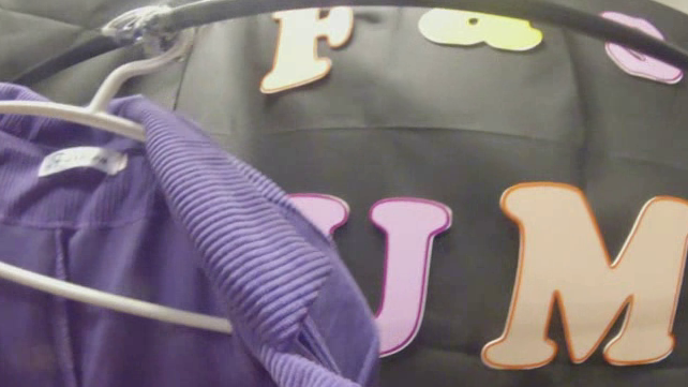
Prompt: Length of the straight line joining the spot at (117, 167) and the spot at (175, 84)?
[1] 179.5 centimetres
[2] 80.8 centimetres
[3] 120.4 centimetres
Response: [2] 80.8 centimetres

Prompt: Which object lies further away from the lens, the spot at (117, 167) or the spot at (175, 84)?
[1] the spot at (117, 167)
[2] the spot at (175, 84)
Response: [2] the spot at (175, 84)

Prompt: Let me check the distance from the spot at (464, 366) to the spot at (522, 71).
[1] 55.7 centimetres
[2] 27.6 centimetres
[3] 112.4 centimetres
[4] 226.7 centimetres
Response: [1] 55.7 centimetres

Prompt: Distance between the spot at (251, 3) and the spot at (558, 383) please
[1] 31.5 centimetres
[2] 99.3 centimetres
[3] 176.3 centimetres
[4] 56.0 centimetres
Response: [4] 56.0 centimetres

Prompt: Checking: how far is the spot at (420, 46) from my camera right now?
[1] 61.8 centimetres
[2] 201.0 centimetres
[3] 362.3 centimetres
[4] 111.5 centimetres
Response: [1] 61.8 centimetres

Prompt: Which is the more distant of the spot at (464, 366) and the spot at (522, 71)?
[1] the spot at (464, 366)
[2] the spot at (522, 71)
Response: [2] the spot at (522, 71)

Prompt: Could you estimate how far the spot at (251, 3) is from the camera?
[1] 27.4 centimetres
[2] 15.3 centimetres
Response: [2] 15.3 centimetres

